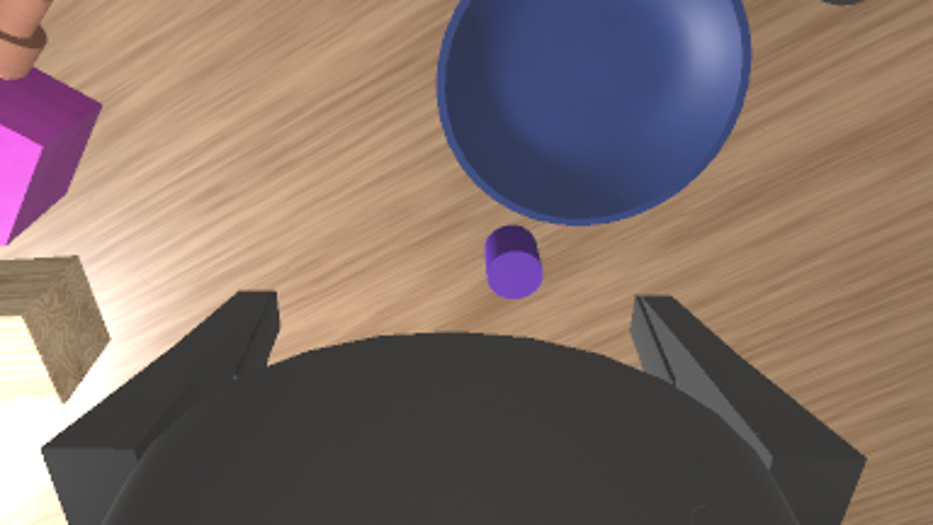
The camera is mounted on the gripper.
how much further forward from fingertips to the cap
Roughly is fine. 11 centimetres.
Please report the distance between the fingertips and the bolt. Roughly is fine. 18 centimetres.
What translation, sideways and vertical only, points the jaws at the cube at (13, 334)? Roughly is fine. 16 centimetres left, then 7 centimetres down.
